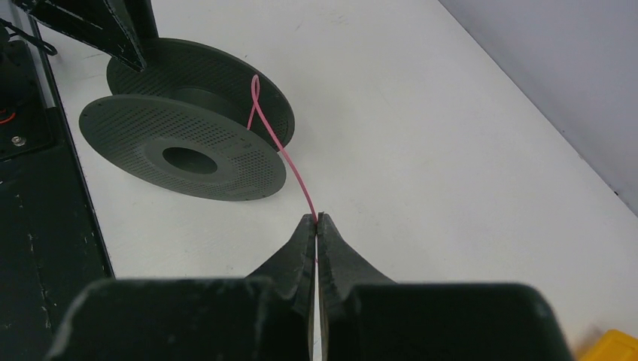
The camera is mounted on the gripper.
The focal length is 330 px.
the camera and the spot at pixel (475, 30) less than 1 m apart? Yes
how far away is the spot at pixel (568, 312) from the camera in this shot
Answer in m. 0.421 m
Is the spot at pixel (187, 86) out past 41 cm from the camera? No
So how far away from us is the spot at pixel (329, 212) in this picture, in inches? 17.1 in
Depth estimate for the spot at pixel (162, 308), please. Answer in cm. 3.1 cm
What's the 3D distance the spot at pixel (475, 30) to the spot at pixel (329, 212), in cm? 48.3 cm
